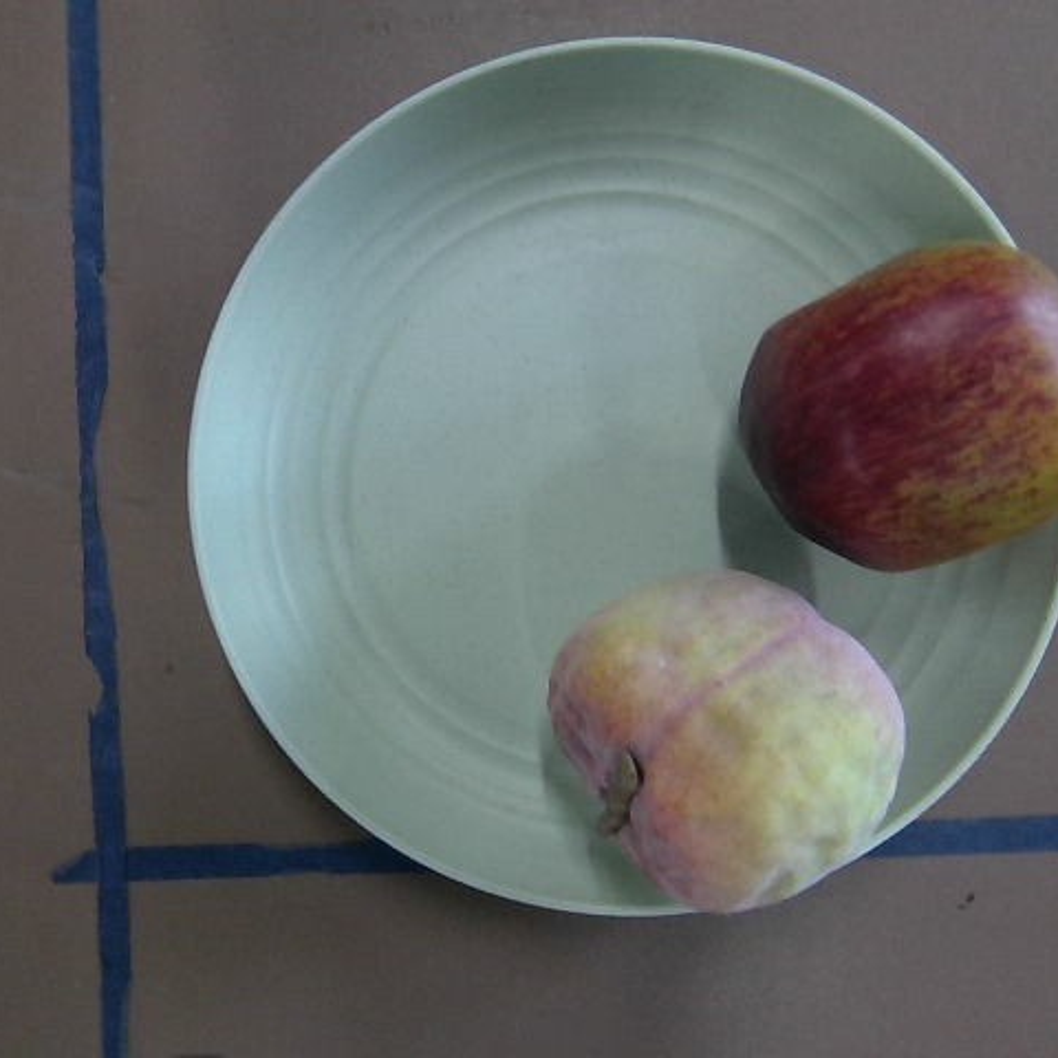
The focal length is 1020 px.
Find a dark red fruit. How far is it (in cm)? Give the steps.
Location: (931, 411)
Edges: (881, 265), (1017, 537)
Apparent size = √((1017 - 881)² + (537 - 265)²) = 304 px
True size ≈ 6.8 cm
Depth = focal length · true size / apparent size = 1020 · 6.8 / 304 = 22.8 cm
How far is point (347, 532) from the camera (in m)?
0.293
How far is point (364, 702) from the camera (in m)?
0.284
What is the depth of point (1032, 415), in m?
0.211
